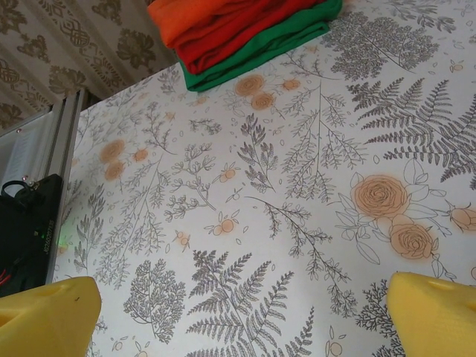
TCP vertical move in camera frame for the red t-shirt at (245, 26) - Up
the dark green t-shirt at (275, 41) in-plane end effector correction - Right by 47 mm / up by 74 mm
remaining stroke from the jaw tips to the dark green t-shirt at (275, 41) - 345 mm
gripper lateral delta to the red t-shirt at (245, 26) - Right by 8 mm
TCP advance needed to reach the red t-shirt at (245, 26) - 340 mm
